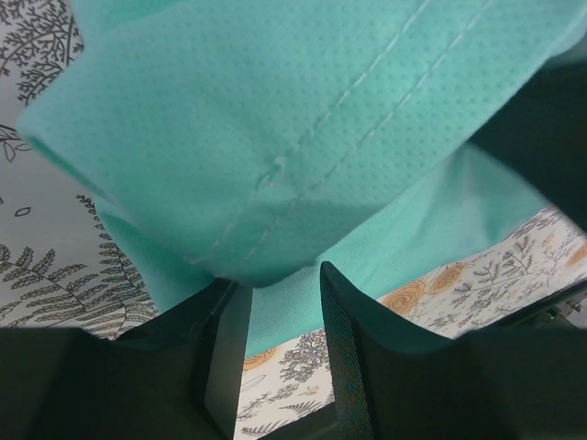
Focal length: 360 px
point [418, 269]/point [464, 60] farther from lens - Point [418, 269].
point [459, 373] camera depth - 3.3 cm.
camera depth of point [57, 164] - 8.9 cm.
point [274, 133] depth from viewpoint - 8.8 cm.
